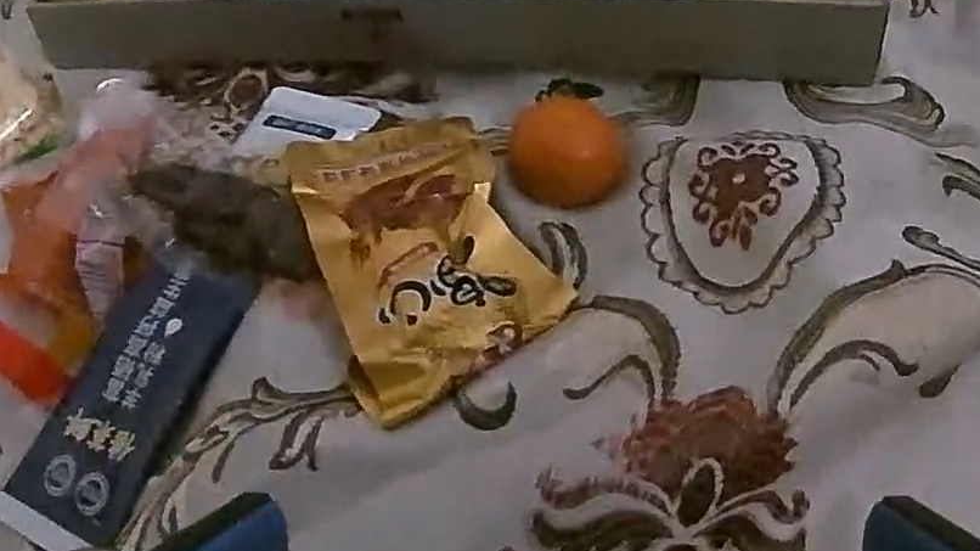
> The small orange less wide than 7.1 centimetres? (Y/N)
Y.
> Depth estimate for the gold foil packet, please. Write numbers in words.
Twenty-five centimetres.
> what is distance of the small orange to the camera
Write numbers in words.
Twenty-seven centimetres.
